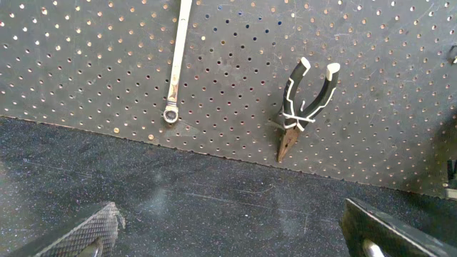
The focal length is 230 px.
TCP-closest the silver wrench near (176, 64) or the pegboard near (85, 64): The silver wrench.
